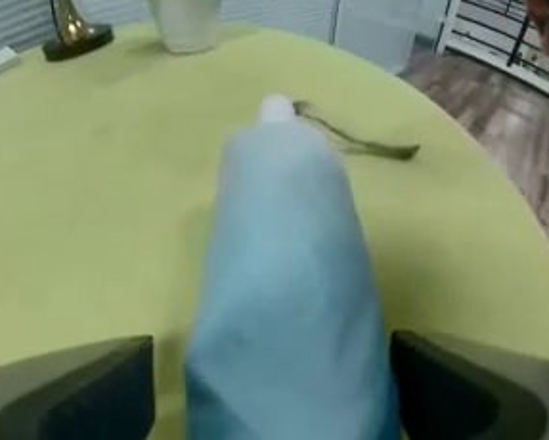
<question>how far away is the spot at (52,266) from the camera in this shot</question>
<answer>About 14.7 centimeters</answer>
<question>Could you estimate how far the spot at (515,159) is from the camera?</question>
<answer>About 141.8 centimeters</answer>
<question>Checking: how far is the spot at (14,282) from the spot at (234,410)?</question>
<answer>About 16.2 centimeters</answer>
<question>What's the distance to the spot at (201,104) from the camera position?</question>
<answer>About 26.2 centimeters</answer>
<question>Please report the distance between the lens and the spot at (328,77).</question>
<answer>About 30.7 centimeters</answer>
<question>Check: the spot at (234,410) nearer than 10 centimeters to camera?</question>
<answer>Yes</answer>
